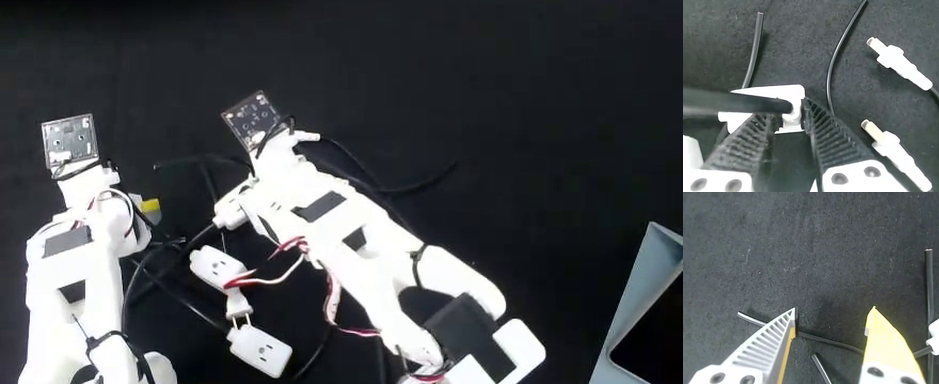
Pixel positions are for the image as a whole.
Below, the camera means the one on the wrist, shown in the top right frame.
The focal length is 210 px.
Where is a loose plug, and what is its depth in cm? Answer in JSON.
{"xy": [897, 62], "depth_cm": 13.6}
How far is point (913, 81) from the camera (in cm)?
14.4
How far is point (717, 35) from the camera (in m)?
0.158
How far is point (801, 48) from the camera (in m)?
0.156
